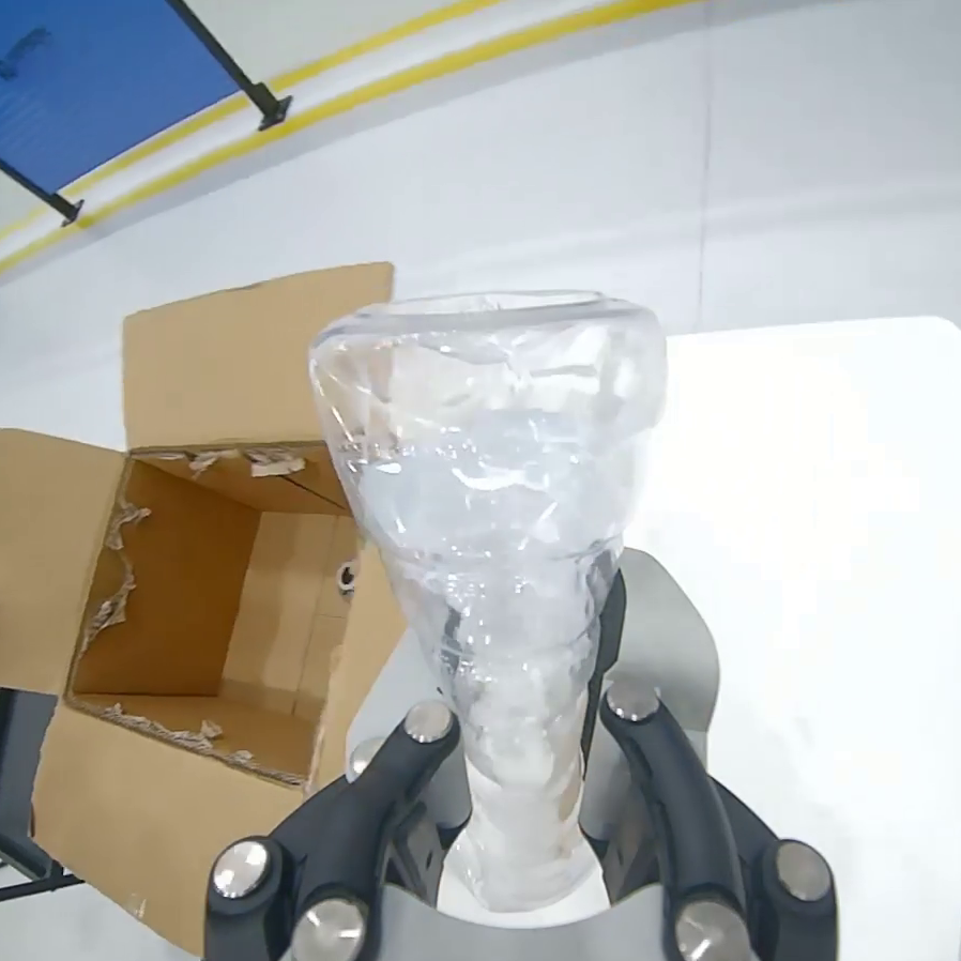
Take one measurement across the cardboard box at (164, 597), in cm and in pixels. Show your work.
Real size ~ 47.7 cm
Opposite edges: (55, 856), (303, 274)
Apparent size = sqrt((303 - 55)**2 + (856 - 274)**2) = 633 px
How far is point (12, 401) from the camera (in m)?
2.177
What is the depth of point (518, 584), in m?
0.084
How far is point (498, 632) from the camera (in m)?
0.087
